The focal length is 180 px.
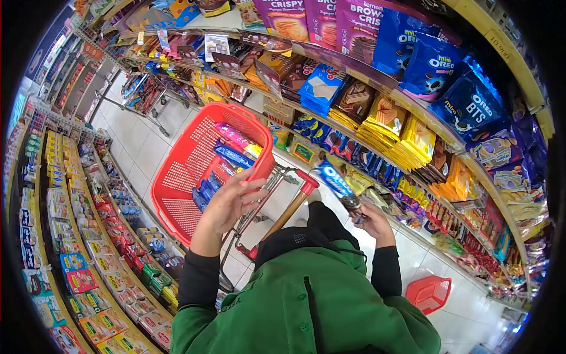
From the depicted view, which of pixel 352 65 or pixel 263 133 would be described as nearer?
pixel 352 65

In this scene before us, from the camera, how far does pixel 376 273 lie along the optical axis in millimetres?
356

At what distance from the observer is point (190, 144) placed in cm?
53.3

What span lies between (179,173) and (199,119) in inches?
7.85

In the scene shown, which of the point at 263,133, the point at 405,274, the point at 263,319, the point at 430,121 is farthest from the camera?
the point at 405,274

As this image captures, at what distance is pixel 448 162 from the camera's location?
0.339m

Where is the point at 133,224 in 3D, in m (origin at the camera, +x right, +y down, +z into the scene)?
(-1.208, 0.364, 1.063)

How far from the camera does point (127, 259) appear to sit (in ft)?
2.213

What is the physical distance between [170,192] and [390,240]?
2.196 ft

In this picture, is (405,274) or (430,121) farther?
(405,274)

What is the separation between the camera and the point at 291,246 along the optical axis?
0.383 m

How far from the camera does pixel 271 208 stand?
113.0cm

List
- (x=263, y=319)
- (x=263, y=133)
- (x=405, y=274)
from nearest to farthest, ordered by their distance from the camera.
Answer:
(x=263, y=319) → (x=263, y=133) → (x=405, y=274)

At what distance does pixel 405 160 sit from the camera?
1.349 ft

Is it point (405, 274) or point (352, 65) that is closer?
point (352, 65)

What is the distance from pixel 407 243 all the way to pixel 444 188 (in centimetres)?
85.3

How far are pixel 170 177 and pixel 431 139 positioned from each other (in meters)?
0.763

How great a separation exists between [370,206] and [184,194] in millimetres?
609

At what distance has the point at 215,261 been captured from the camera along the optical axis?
28.2 centimetres

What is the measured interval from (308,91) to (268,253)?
41.0cm

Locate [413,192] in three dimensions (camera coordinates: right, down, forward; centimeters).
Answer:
(56.6, 5.9, 64.0)

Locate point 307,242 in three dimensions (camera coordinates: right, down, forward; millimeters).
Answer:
(56, 141, 389)

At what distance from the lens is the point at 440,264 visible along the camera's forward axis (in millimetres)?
869
